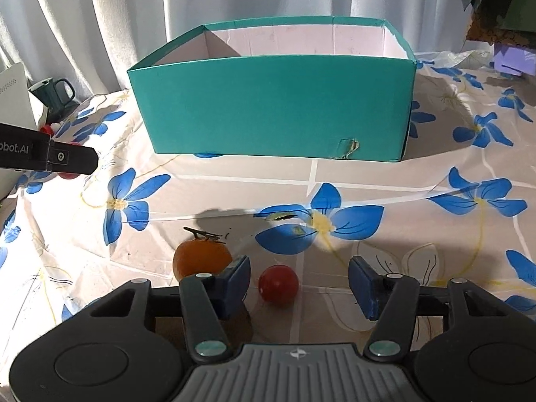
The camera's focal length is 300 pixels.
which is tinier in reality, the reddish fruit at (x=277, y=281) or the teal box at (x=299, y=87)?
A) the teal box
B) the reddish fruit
B
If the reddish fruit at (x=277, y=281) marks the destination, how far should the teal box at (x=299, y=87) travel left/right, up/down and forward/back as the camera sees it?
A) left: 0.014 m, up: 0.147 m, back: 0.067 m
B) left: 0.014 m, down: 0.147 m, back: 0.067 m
B
